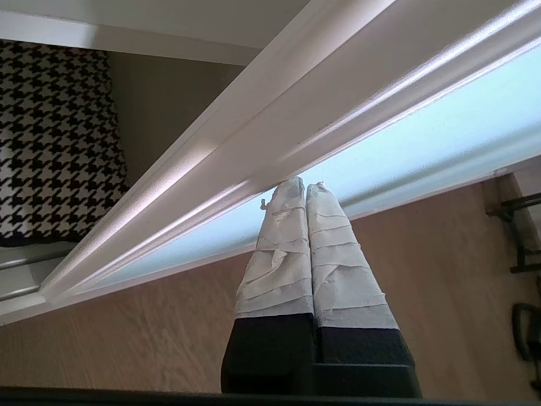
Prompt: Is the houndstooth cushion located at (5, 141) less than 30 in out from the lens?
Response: Yep

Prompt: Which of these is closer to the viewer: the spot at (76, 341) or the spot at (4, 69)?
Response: The spot at (4, 69)

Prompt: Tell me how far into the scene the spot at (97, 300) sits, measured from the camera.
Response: 25.1 in

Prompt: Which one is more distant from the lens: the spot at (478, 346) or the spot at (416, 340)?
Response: The spot at (478, 346)

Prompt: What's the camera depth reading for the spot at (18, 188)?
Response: 17.3 in

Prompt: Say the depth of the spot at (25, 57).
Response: 19.3 in

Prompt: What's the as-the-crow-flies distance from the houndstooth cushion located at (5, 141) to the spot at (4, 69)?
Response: 4.1 in

